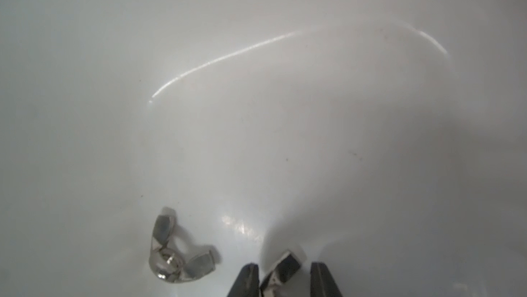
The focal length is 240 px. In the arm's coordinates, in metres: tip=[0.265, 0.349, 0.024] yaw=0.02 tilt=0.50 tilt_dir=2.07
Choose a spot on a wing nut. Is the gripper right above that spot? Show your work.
Wing nut: at (281, 279)
Spot straight below the gripper: (289, 275)
Offset right in the image ~ -0.003 m
Offset up in the image ~ -0.001 m
Image right, in the arm's axes = (cos(yaw), sin(yaw)) = (cos(0.02), sin(0.02)) = (1.000, 0.020)
Image up, in the arm's axes = (-sin(yaw), cos(yaw)) = (-0.020, 1.000)
Move = offset right * image right + offset up * image up = -0.003 * (1.000, 0.020) + (-0.001) * (-0.020, 1.000) = (-0.003, -0.001) m
New position = tip + move = (0.265, 0.349) + (-0.003, -0.001) = (0.262, 0.348) m
Length of the move = sqrt((-0.003)**2 + (-0.001)**2) = 0.003 m
Lined up (within 0.02 m)? 0.003 < 0.02, so yes
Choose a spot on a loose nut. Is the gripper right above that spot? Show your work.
Loose nut: at (175, 256)
Spot straight below the gripper: (289, 275)
Offset right in the image ~ -0.056 m
Offset up in the image ~ -0.001 m
Image right, in the arm's axes = (cos(yaw), sin(yaw)) = (cos(0.02), sin(0.02)) = (1.000, 0.020)
Image up, in the arm's axes = (-sin(yaw), cos(yaw)) = (-0.020, 1.000)
Move = offset right * image right + offset up * image up = -0.056 * (1.000, 0.020) + (-0.001) * (-0.020, 1.000) = (-0.056, -0.002) m
New position = tip + move = (0.265, 0.349) + (-0.056, -0.002) = (0.209, 0.347) m
Length of the move = sqrt((-0.056)**2 + (-0.002)**2) = 0.056 m
Lined up (within 0.02 m)? 0.056 >= 0.02, so no
